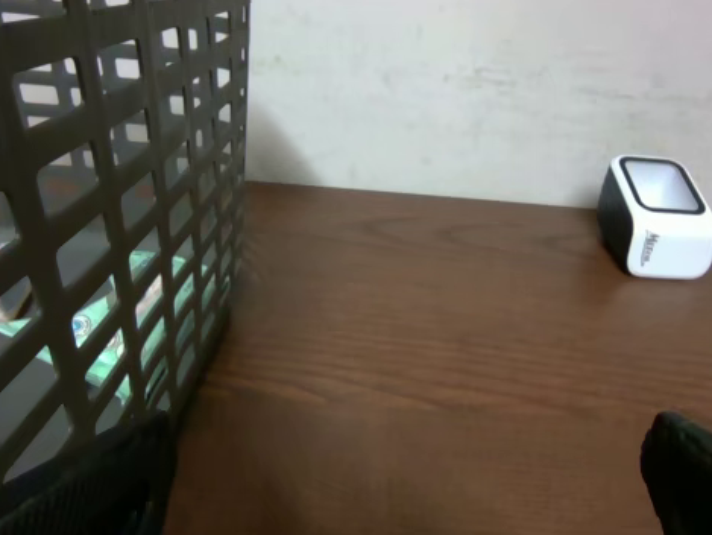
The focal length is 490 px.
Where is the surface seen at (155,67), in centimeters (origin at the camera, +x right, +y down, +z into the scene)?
(-7.1, -7.2, 18.3)

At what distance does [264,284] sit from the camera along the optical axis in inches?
17.08

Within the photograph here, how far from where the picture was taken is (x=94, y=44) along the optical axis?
5.69 inches

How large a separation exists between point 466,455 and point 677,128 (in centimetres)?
48.4

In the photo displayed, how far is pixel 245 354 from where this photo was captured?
35.9 centimetres

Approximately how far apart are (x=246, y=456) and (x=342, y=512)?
6.5cm

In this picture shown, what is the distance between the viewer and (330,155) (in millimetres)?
605

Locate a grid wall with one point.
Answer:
(84, 219)

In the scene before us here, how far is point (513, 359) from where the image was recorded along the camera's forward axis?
0.36 m

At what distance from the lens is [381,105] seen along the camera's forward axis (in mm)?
566

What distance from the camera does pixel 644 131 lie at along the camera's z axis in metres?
0.55

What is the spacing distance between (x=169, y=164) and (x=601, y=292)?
0.38 meters

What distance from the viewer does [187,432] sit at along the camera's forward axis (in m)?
0.30

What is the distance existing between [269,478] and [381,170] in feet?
1.35

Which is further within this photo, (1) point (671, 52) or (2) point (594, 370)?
(1) point (671, 52)

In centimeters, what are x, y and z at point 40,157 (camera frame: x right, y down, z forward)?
(-7.7, -2.7, 12.9)

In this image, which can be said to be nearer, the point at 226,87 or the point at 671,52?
the point at 226,87

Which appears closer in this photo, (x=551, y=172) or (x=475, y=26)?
(x=475, y=26)
